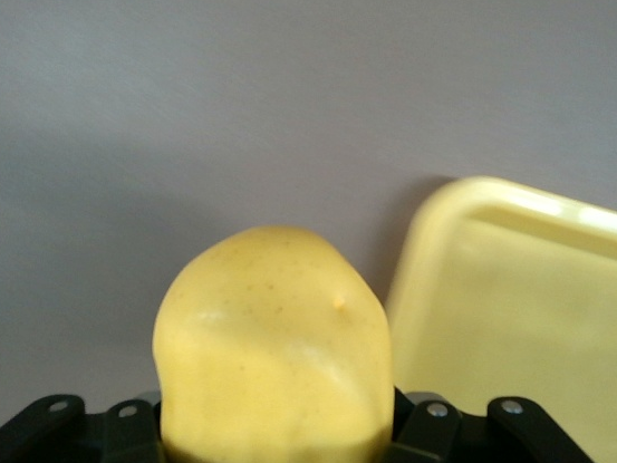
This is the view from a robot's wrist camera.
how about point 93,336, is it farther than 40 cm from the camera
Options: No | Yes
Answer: No
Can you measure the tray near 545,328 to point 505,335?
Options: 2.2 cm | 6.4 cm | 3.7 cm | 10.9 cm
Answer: 2.2 cm
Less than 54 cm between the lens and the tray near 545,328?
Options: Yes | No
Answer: Yes
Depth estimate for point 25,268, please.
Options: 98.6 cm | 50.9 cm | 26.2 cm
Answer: 26.2 cm
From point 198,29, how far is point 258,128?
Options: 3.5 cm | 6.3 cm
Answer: 6.3 cm
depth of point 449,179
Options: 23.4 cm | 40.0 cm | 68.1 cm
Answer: 23.4 cm
